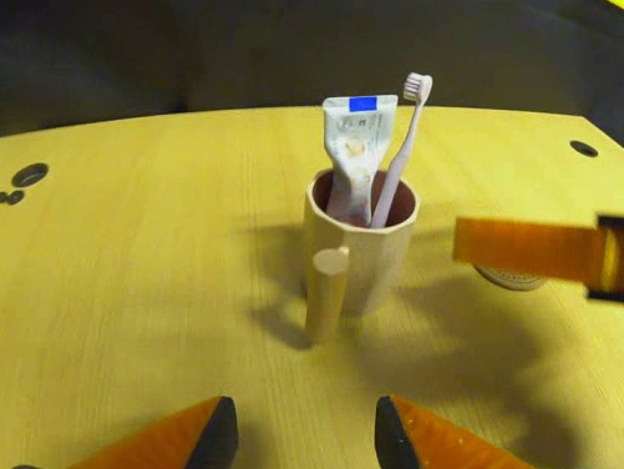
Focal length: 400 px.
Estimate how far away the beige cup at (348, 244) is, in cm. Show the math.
Real span: about 6.9 cm
Edge pixels: (304, 238), (405, 252)
Span in the image = sqrt((405 - 304)^2 + (252 - 238)^2) = 102 px
Depth = focal length * real span / span in the image = 400 * 6.9 / 102 = 27.1 cm
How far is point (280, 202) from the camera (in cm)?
41.6
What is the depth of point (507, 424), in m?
0.237
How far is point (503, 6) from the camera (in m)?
0.437
